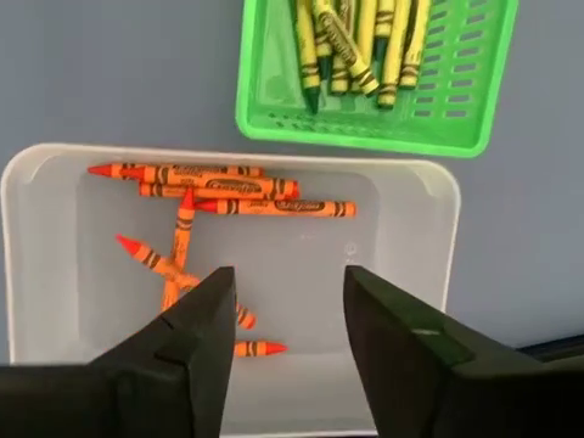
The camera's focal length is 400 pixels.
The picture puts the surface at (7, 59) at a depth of eighteen centimetres.
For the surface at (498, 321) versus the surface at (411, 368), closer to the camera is the surface at (411, 368).
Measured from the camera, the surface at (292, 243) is twenty-three centimetres away.
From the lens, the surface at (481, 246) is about twenty-six centimetres away.
